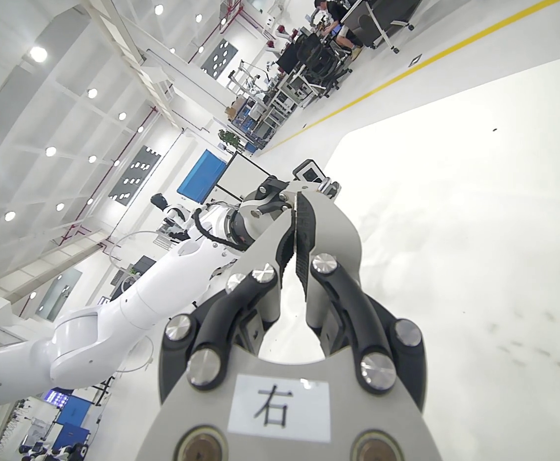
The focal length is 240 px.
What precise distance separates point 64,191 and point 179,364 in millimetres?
6196

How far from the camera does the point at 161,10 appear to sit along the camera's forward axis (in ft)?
11.340

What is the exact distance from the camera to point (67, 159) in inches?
158.81

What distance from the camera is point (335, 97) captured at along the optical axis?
11.670 feet

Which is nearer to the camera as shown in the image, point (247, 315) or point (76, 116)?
point (247, 315)

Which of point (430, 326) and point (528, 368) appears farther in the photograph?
point (430, 326)

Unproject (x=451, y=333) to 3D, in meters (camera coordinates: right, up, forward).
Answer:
(0.150, -0.090, 0.206)

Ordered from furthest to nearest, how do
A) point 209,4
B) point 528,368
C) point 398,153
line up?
point 209,4
point 398,153
point 528,368

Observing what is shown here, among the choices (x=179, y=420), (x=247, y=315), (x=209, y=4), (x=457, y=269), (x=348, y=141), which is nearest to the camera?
(x=179, y=420)

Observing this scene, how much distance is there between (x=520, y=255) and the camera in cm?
18.3

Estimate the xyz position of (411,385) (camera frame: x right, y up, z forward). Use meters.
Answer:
(0.034, -0.040, 0.062)

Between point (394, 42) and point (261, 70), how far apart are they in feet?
11.509

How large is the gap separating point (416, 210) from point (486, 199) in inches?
3.09

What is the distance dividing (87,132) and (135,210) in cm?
202.8

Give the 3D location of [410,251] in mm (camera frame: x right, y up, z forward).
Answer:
(157, -25, 280)

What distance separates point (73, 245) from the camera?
506.6 centimetres

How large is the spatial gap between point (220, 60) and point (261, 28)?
4.194ft

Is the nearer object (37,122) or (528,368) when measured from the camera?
(528,368)

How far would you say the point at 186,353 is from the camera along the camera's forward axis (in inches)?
2.73

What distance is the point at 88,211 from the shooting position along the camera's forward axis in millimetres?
5380

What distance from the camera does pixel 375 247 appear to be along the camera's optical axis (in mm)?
332

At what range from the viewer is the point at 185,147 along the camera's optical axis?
18.844ft

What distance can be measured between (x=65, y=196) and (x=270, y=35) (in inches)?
226.09
